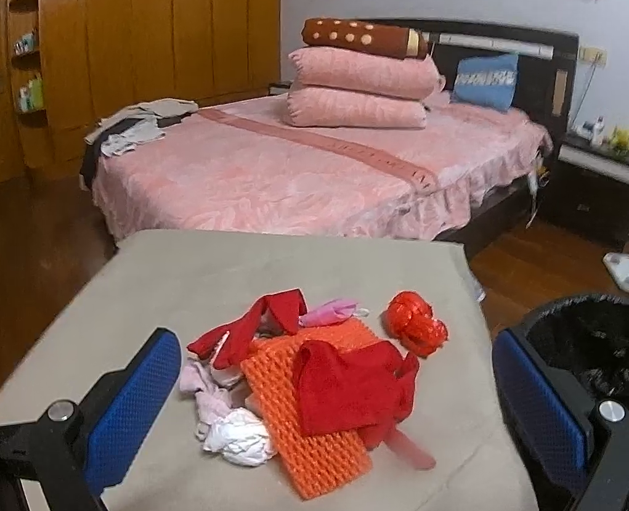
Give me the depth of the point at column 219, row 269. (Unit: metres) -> 0.580 metres.
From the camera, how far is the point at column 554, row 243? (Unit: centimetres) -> 156.2 centimetres.
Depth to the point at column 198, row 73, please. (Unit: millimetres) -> 3049 millimetres.
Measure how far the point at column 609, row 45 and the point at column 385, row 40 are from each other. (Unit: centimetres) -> 133.5 centimetres.
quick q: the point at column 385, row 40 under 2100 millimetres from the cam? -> Yes.
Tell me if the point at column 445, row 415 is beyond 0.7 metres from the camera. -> No.
